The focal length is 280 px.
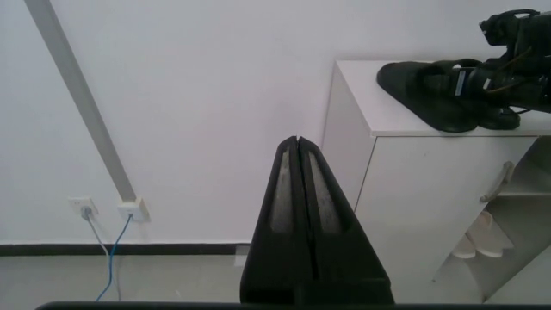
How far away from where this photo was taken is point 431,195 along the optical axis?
1.481ft

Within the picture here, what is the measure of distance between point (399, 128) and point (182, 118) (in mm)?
476

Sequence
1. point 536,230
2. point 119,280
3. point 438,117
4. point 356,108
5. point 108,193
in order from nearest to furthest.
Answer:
point 438,117 < point 356,108 < point 536,230 < point 108,193 < point 119,280

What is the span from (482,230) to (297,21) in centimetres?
67.3

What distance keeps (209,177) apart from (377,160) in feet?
1.66

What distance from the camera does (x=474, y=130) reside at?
1.226 feet

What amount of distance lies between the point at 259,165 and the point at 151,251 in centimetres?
56.2

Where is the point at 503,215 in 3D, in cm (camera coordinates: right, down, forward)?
(58.4, 14.4, 72.3)

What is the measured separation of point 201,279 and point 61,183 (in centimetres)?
51.2

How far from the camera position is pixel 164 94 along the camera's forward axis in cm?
61.4

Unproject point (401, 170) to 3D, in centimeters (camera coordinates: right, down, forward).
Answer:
(18.3, 1.6, 40.9)

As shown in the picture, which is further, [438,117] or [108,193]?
[108,193]

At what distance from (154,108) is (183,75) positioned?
0.11 metres

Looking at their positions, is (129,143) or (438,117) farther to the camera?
(129,143)

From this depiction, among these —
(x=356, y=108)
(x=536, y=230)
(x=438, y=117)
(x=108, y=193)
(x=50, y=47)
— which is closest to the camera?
(x=438, y=117)

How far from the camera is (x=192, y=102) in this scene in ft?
2.06

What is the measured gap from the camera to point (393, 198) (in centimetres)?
45.1

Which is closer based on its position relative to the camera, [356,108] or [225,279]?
[356,108]

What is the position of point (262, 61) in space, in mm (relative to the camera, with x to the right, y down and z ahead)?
(-26, -198, 574)

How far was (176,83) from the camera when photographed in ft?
1.96

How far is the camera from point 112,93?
60.9 cm

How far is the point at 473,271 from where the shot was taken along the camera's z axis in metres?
0.83

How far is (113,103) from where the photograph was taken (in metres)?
0.62
